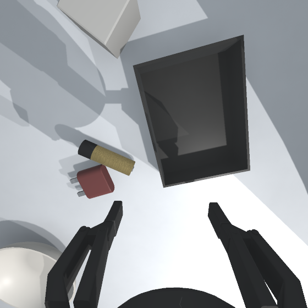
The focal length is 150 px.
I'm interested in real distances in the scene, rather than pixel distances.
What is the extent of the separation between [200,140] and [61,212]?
0.238 meters

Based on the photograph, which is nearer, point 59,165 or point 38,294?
point 59,165

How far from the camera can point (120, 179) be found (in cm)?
22.3

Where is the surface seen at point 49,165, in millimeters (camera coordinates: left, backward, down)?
(149, -219, 17)

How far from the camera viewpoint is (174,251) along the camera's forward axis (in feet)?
0.871

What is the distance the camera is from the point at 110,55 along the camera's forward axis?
0.572 ft

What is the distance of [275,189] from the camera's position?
224mm

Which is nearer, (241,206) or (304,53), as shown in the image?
(304,53)

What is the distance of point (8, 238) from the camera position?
264mm

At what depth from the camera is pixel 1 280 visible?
262mm

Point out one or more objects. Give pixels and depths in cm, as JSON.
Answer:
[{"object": "bowl", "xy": [27, 274], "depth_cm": 28.1}, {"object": "charger", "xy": [94, 181], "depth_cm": 20.5}, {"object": "battery", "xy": [106, 157], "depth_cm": 19.2}, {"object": "block", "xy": [103, 20], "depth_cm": 12.6}, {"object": "tray", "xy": [197, 111], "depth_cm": 18.9}]

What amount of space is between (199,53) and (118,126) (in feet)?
0.397

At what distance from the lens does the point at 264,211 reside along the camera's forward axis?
236mm

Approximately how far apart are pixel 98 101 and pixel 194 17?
13.9cm

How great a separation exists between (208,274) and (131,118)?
30.5 cm

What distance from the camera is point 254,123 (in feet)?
0.639

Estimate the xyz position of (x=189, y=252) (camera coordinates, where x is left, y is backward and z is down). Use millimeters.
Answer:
(-62, -266, 170)

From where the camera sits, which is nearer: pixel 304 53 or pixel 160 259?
pixel 304 53
